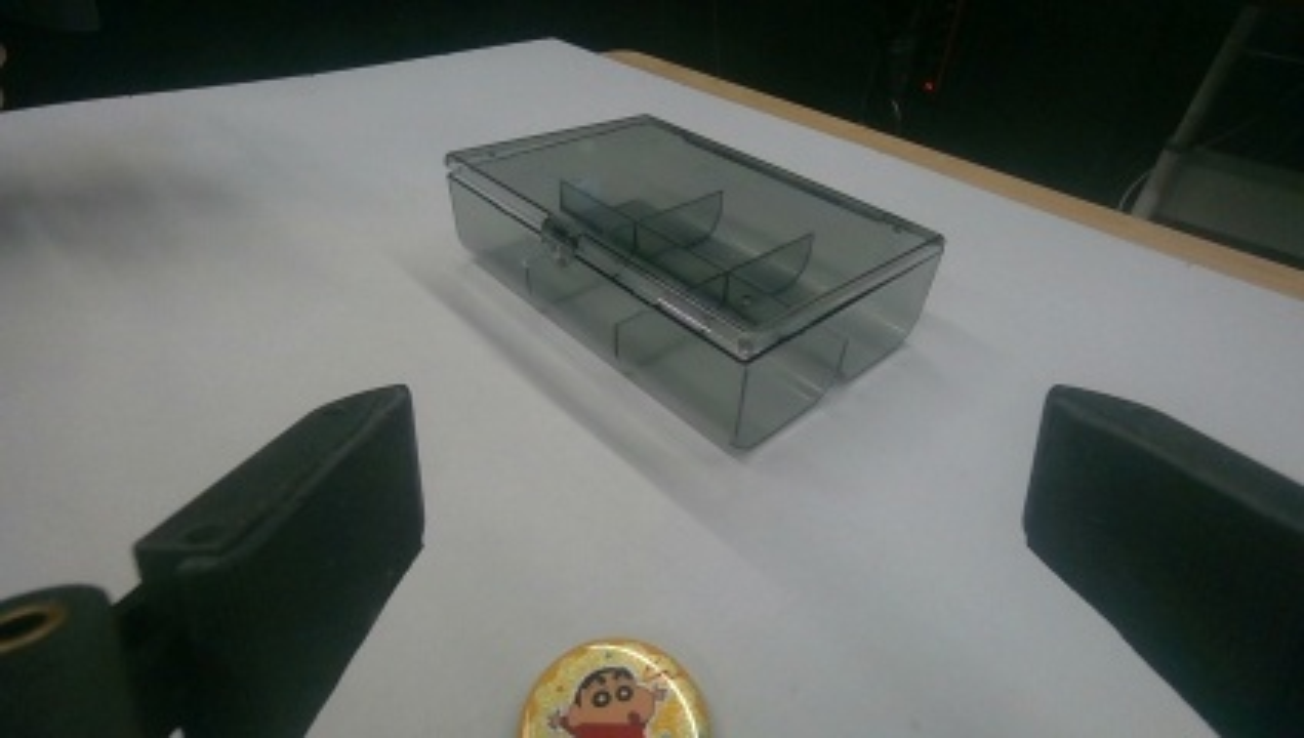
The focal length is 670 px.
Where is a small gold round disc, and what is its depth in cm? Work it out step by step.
Location: (613, 690)
Endpoints: (533, 688), (696, 688)
Apparent span = 696 - 533 = 163 px
True span ~ 3.9 cm
Distance from the camera = focal length * true span / apparent span = 670 * 3.9 / 163 = 16.0 cm
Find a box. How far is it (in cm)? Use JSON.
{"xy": [702, 219], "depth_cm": 35.0}
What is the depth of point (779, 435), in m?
0.242
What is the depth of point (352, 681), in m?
0.162
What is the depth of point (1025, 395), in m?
0.269
